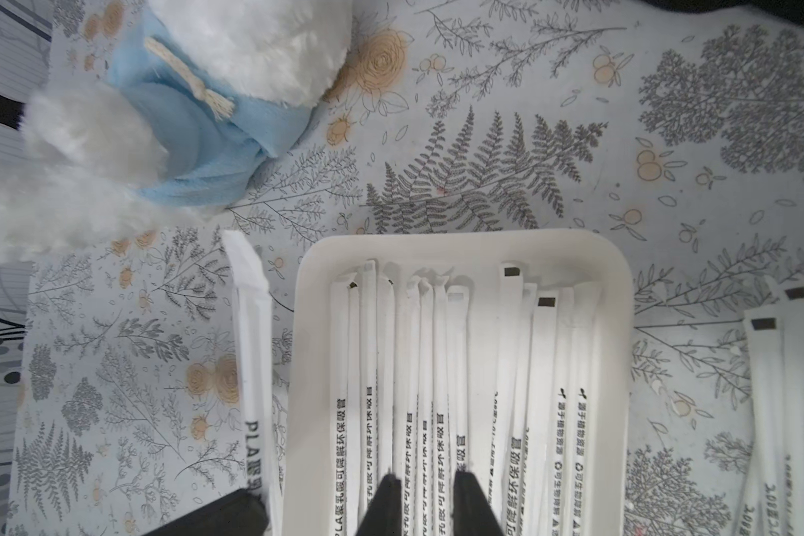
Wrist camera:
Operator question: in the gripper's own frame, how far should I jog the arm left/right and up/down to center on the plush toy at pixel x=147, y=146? Move 14.4 cm to the left and 7.7 cm up.
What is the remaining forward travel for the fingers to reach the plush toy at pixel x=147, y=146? The plush toy at pixel x=147, y=146 is 12.1 cm ahead.
